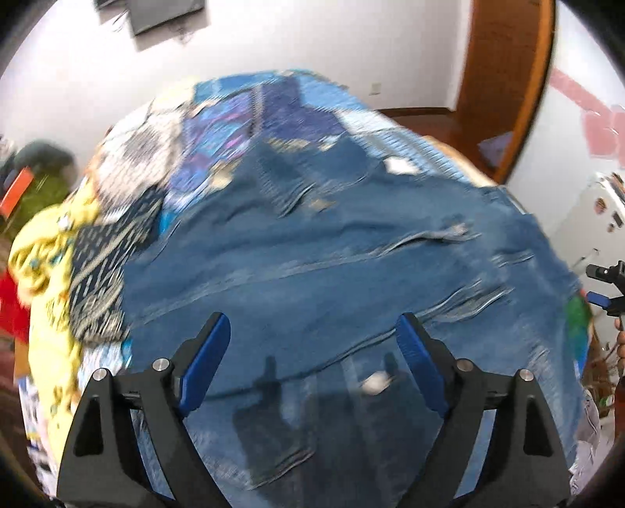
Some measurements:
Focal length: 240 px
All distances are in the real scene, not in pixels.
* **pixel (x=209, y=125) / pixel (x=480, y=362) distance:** 60.2 cm
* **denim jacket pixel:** (x=332, y=273)
